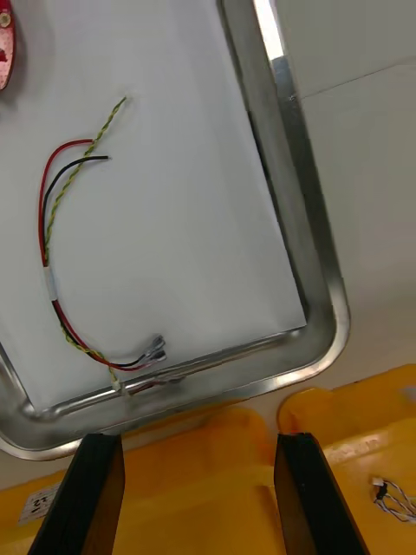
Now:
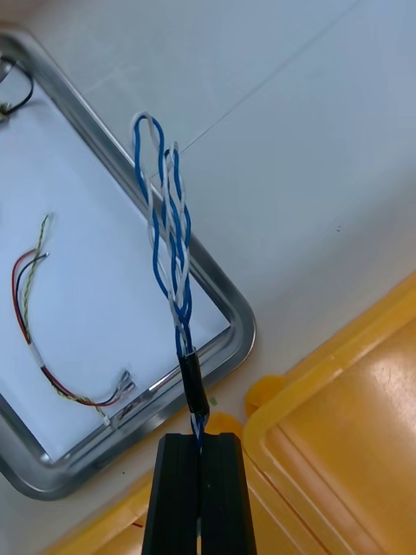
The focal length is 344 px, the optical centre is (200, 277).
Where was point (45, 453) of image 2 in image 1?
[29, 402]
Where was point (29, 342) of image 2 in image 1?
[46, 265]
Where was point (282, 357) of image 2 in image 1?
[340, 373]
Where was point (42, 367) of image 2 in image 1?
[54, 301]
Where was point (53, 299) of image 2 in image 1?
[95, 219]
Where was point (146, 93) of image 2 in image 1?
out of view
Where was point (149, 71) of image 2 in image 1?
out of view
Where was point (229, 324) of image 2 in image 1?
[305, 323]
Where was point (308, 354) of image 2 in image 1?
[367, 378]
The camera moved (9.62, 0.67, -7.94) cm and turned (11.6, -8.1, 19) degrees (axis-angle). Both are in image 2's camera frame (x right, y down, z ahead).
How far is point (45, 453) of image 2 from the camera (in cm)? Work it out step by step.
In image 1: (29, 402)
Lens distortion: small
Corrected for the turn = (29, 402) rotated by (-11.6, 8.1, -19) degrees = (133, 524)
Shift in x = 133 − 45 = 88 px
Pixels from centre = 133 − 200 = -67 px
Depth = (focal length × move right − pixels from centre × move ahead) / shift = (344 × 9.62 − (-67) × (-7.94)) / 88 = (3309.28 − 531.98) / 88 = 2777.3 / 88 = 31.6 cm
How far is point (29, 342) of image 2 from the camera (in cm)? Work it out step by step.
In image 1: (46, 265)
Lens distortion: small
Corrected for the turn = (46, 265) rotated by (-11.6, 8.1, -19) degrees = (113, 375)
Shift in x = 113 − 29 = 84 px
Pixels from centre = 113 − 200 = -87 px
Depth = (focal length × move right − pixels from centre × move ahead) / shift = (344 × 9.62 − (-87) × (-7.94)) / 84 = (3309.28 − 690.78) / 84 = 2618.5 / 84 = 31.2 cm
